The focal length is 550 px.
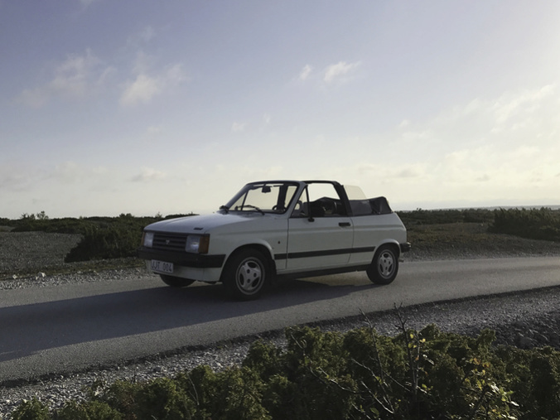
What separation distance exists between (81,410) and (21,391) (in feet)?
7.37

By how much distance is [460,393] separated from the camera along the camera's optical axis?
114 inches

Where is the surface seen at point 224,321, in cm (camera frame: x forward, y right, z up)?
(692, -70, -141)

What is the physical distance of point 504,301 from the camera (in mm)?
8923

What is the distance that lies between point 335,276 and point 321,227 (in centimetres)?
248

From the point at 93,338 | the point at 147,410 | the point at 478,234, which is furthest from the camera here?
the point at 478,234

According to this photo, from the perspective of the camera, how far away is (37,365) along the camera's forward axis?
17.0 ft

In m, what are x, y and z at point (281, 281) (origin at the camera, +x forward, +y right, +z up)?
(8.49, 0.02, -1.11)

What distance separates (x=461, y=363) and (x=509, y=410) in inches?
28.3

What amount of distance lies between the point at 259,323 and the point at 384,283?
3.99m

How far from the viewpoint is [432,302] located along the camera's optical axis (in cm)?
843

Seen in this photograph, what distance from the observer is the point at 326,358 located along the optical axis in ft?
11.4

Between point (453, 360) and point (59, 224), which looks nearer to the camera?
point (453, 360)

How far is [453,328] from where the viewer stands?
6768mm

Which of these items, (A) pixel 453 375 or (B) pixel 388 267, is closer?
(A) pixel 453 375

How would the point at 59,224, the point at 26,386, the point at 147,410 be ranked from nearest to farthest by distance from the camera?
the point at 147,410, the point at 26,386, the point at 59,224

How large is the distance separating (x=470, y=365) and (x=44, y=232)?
24061 mm

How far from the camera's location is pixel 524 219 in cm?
2459

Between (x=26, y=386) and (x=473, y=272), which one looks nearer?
(x=26, y=386)

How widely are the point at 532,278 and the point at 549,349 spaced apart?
794 centimetres

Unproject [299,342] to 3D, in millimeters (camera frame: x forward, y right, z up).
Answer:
(3663, 129, -886)

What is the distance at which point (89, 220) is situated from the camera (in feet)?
102

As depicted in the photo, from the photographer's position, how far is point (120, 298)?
844 centimetres
